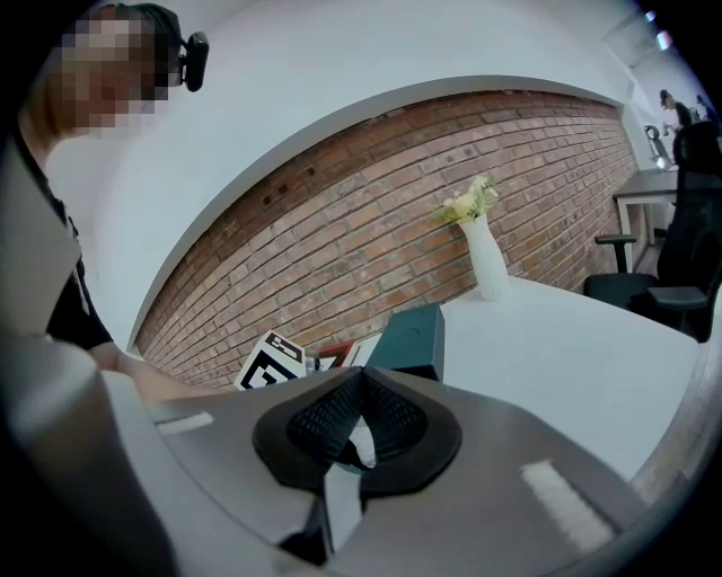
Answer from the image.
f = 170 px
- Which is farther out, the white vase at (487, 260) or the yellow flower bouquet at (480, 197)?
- the white vase
